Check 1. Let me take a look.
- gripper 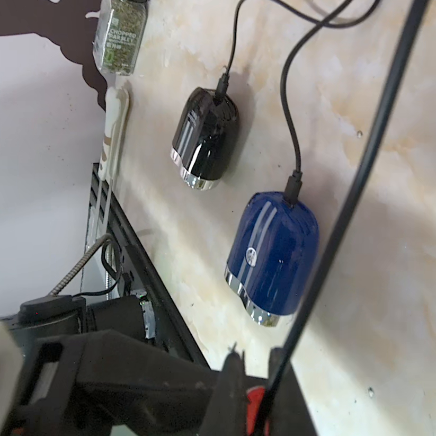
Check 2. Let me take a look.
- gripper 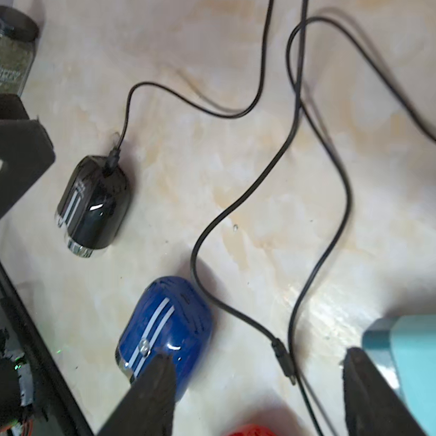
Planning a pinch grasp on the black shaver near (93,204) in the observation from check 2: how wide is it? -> about 0.050 meters
